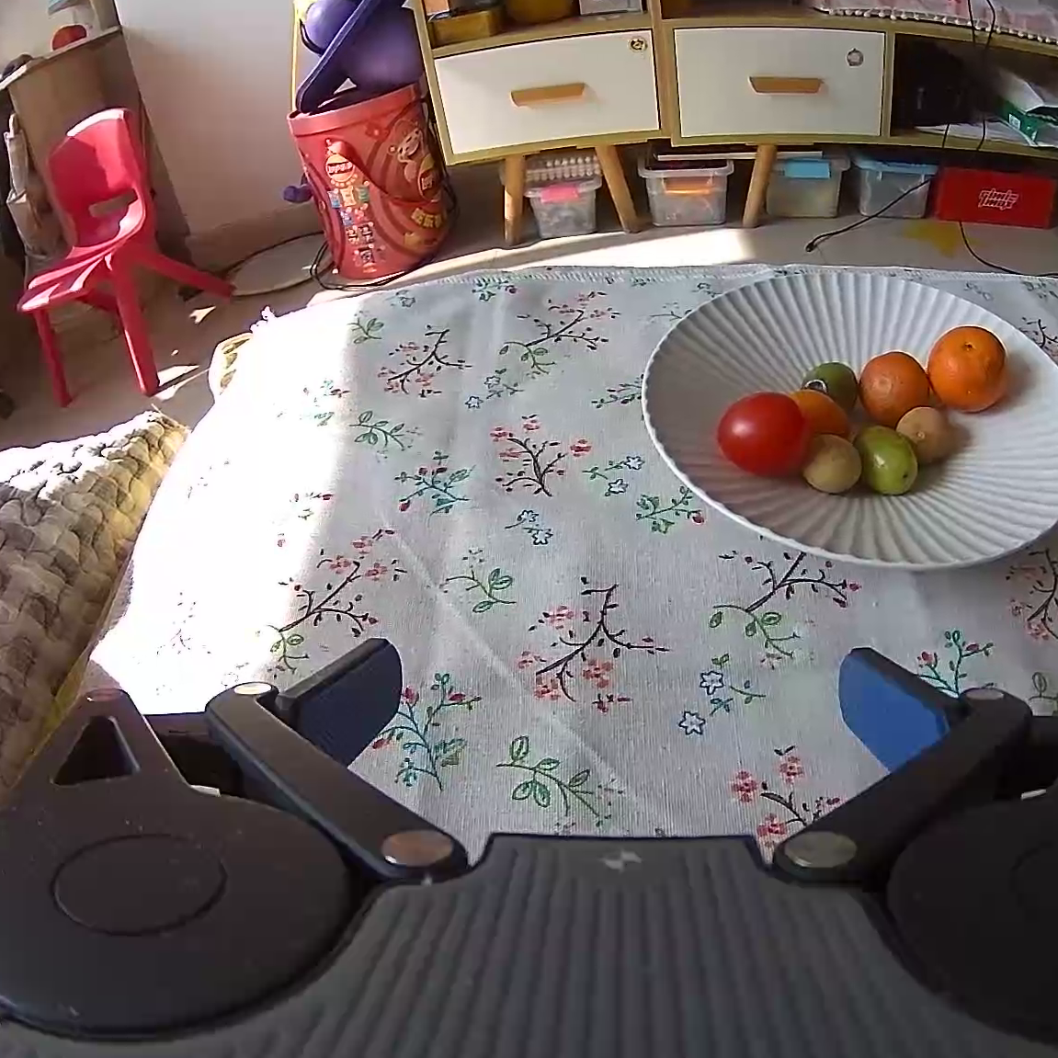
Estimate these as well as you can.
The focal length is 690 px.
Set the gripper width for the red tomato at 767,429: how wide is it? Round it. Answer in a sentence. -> The real-world width of the red tomato at 767,429 is close to 4 cm.
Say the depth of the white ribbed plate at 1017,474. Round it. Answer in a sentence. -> Measured from the camera, the white ribbed plate at 1017,474 is 27 cm away.
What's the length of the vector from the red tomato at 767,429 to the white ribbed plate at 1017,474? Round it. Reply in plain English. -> Straight-line distance, the red tomato at 767,429 to the white ribbed plate at 1017,474: 12 cm.
